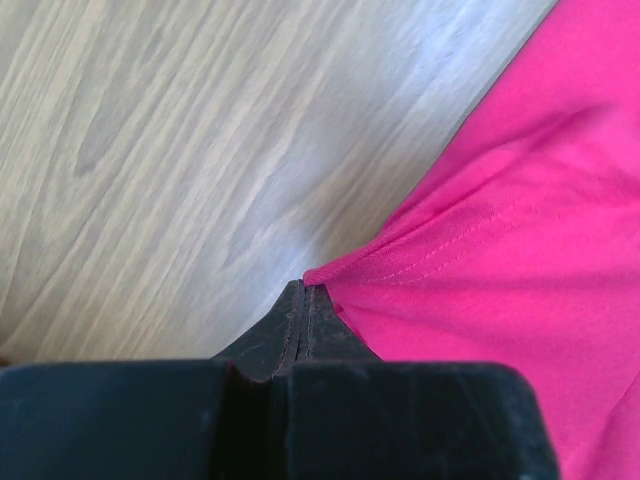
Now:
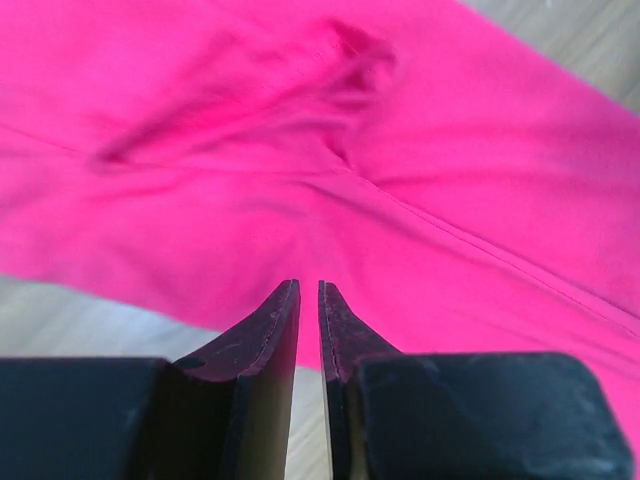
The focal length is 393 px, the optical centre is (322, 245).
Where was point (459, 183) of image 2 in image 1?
out of view
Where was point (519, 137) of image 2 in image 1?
out of view
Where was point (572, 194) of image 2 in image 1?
out of view
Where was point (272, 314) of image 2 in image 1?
on the gripper
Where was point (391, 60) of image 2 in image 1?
out of view
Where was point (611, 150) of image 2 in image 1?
out of view
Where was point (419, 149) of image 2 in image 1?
out of view
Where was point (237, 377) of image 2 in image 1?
on the gripper
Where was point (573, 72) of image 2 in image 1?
out of view
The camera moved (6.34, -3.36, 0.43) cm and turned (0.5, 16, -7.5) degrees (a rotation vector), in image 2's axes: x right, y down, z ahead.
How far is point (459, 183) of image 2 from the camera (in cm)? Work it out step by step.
Match in image 1: out of view, so can't triangulate
Depth ≈ 20.6 cm
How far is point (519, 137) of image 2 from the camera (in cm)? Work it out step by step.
Match in image 1: out of view, so can't triangulate
Depth ≈ 20.7 cm
